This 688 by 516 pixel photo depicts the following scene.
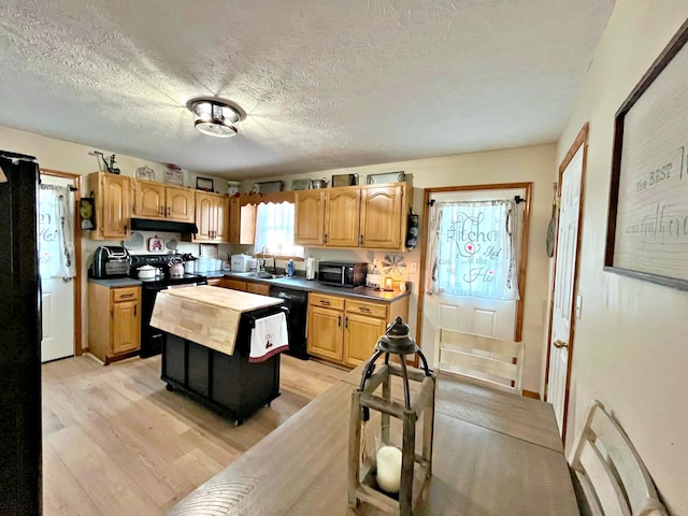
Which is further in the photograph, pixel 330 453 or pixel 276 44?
pixel 276 44

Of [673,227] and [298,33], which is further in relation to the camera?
[298,33]

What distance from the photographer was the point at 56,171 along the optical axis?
10.7 ft

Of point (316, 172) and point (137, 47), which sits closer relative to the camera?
point (137, 47)

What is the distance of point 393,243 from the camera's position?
343 cm

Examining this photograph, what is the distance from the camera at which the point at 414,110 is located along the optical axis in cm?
223

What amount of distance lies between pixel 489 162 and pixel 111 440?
4.12m

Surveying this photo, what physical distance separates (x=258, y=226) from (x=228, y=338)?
2.96 metres

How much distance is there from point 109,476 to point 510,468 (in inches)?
89.4

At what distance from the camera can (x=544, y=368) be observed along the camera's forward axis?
8.99ft

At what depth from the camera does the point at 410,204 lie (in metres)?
3.51

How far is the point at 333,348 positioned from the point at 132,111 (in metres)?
2.97

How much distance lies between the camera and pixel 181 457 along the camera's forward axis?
2.02 metres

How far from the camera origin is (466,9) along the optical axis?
126 centimetres

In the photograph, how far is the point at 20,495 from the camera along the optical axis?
43.8 inches

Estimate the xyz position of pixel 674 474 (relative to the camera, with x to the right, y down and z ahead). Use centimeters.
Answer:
(70, 46, 63)

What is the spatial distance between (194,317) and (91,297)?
214 centimetres

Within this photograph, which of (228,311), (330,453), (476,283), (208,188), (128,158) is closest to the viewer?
(330,453)

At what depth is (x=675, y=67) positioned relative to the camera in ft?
2.29

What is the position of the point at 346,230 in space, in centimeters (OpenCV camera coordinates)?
(3, -35, 376)

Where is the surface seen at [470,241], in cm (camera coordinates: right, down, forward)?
(137, -18, 321)

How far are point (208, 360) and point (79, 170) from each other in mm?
2868

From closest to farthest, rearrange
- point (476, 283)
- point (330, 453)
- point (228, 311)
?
point (330, 453) → point (228, 311) → point (476, 283)
